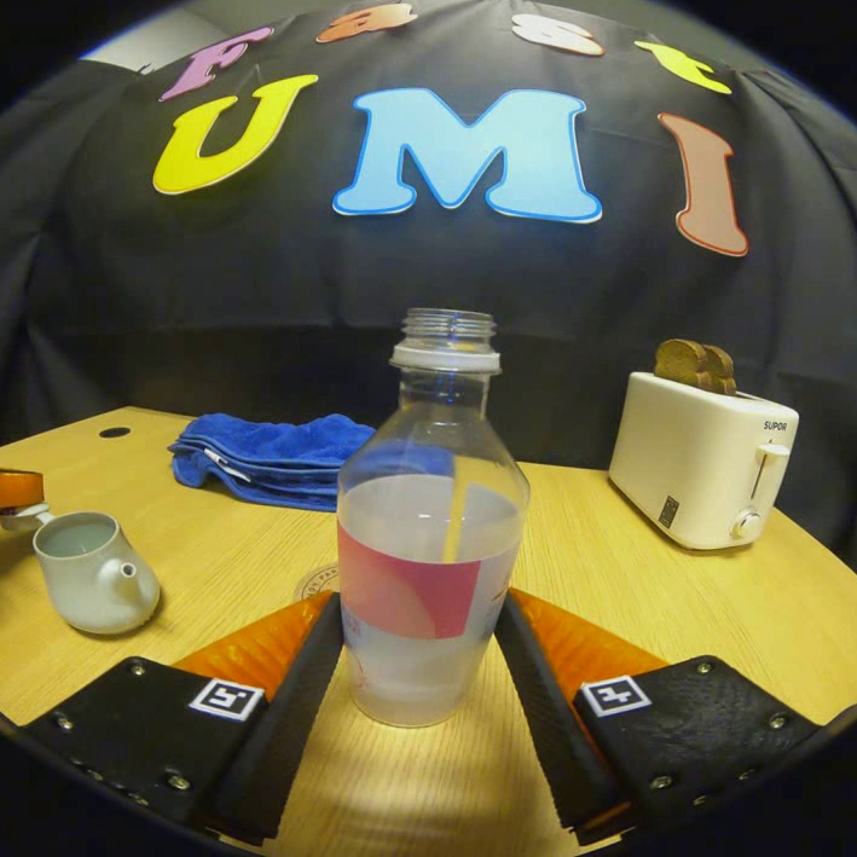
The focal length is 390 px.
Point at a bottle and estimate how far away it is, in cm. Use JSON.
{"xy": [429, 530], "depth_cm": 9.8}
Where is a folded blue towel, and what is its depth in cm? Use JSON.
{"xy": [272, 456], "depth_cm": 37.2}
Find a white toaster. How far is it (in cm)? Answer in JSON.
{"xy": [701, 458], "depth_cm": 27.4}
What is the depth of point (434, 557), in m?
0.10
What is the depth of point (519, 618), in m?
0.12
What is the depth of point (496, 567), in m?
0.10
